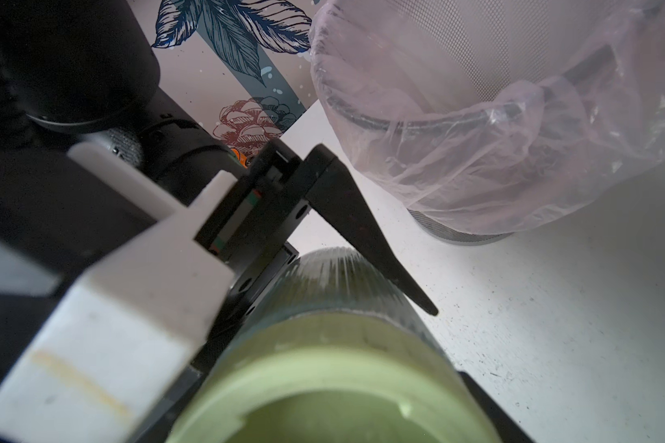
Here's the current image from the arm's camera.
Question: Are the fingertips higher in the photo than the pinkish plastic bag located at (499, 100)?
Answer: No.

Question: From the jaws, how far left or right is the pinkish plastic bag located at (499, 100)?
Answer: 92 mm right.

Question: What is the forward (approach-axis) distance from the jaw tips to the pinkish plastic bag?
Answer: Roughly 105 mm.

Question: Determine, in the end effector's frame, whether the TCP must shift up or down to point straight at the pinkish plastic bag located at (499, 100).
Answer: Up.

